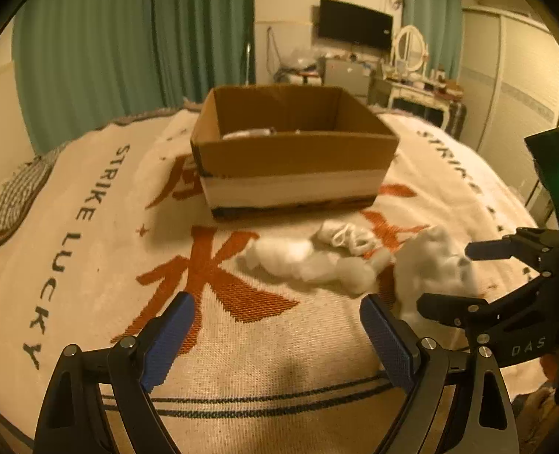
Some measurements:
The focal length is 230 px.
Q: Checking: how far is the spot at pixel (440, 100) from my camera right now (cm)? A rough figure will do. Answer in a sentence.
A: From the lens, the spot at pixel (440, 100) is about 145 centimetres away.
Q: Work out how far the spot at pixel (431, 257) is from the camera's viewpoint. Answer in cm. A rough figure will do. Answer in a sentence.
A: The spot at pixel (431, 257) lies at roughly 14 centimetres from the camera.
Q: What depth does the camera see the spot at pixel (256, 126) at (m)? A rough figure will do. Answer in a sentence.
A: Along the camera's viewing axis, the spot at pixel (256, 126) is 0.35 metres out.
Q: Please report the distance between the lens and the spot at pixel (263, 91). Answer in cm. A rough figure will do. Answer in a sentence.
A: From the viewpoint of this photo, the spot at pixel (263, 91) is 30 centimetres away.
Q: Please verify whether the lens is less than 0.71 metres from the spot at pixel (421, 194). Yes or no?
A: yes
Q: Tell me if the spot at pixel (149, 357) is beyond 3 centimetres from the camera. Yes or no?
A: yes
